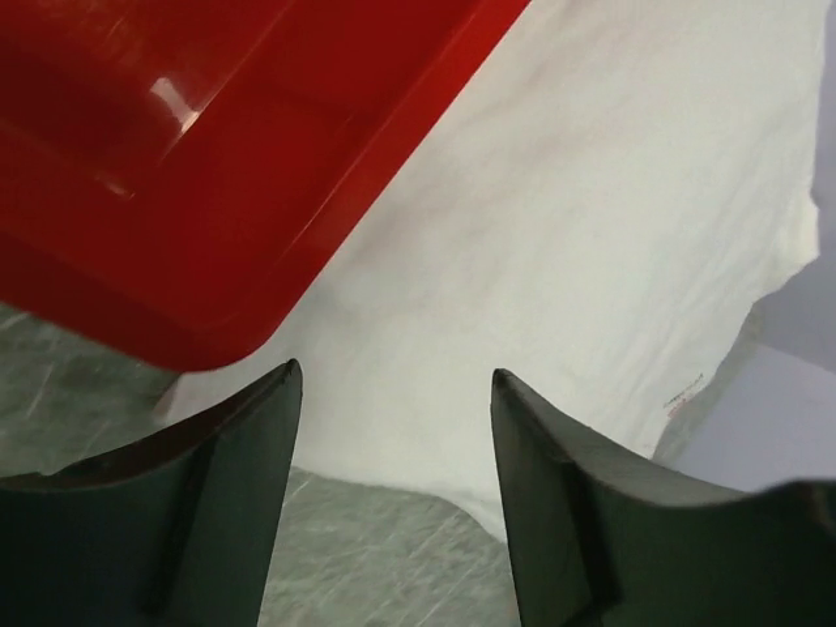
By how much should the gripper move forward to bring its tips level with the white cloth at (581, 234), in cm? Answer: About 18.3 centimeters.
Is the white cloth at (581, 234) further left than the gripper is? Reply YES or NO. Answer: NO.
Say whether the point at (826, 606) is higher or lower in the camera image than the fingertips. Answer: Lower.
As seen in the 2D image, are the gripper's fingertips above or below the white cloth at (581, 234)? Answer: Below.
